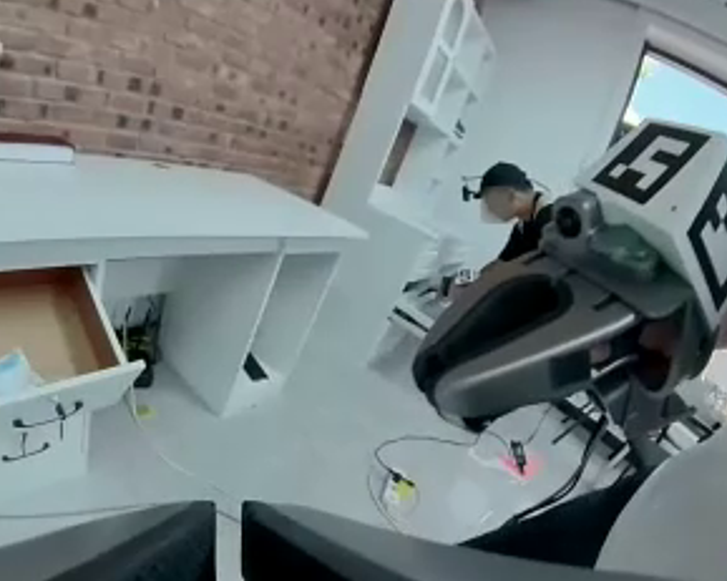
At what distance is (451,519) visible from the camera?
4.956 ft

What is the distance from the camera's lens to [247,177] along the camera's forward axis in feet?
5.23

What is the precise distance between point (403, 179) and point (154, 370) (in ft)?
7.33

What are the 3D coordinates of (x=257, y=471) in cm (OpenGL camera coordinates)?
(-35.4, -66.0, -124.9)

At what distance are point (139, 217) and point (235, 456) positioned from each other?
964mm

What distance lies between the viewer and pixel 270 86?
1580mm

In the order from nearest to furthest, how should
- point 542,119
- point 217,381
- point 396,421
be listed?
1. point 217,381
2. point 396,421
3. point 542,119

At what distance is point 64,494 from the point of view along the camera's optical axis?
0.78 metres

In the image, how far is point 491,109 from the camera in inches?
121.23

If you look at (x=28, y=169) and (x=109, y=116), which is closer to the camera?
(x=28, y=169)

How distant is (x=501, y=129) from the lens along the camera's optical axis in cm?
307.8

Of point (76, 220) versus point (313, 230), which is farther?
point (313, 230)

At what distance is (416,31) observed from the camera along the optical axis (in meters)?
1.89

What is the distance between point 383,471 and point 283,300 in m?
0.86

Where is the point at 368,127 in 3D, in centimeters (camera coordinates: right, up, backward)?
(5.6, 89.7, -208.3)

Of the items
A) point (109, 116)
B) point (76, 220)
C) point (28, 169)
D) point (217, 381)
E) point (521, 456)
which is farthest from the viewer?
point (521, 456)

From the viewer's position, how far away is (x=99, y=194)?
0.70 m

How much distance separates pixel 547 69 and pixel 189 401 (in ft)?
11.28

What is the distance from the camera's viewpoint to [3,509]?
62.9cm

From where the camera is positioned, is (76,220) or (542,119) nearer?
(76,220)

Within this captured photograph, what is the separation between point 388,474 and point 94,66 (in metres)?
1.89

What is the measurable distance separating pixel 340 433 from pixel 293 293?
678 mm

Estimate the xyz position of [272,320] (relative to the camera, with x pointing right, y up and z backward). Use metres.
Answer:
(-0.387, -0.130, -1.622)
